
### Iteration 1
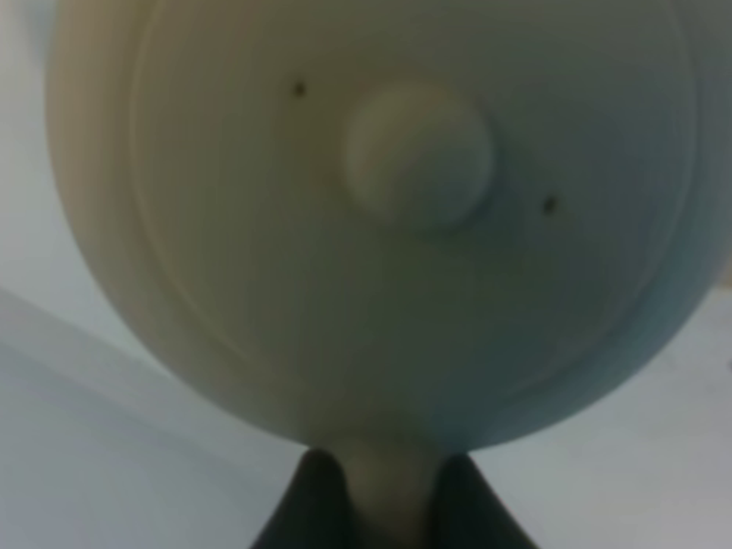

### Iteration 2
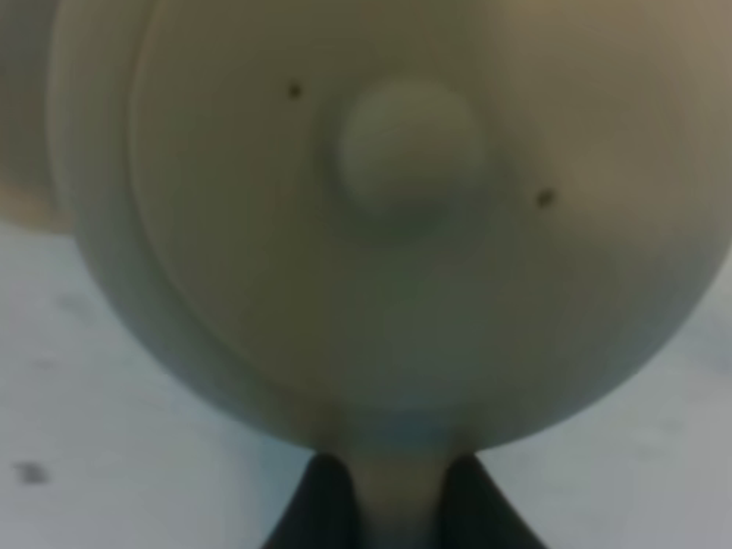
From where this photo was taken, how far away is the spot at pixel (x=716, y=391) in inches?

8 inches

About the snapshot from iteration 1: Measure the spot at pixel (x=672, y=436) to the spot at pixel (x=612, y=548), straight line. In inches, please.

4 inches

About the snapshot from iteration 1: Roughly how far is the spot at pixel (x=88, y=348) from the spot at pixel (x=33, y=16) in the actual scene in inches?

8 inches

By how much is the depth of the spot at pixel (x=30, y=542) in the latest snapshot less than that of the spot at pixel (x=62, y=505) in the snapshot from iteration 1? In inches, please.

5 inches

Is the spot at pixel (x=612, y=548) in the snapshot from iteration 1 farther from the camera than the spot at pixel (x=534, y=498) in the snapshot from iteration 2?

yes

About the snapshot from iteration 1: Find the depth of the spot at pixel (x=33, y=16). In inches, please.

10 inches

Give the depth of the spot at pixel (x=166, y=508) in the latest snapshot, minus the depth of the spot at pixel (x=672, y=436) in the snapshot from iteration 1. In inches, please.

-2 inches

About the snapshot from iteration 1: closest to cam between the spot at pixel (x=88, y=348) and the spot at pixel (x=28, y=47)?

the spot at pixel (x=28, y=47)

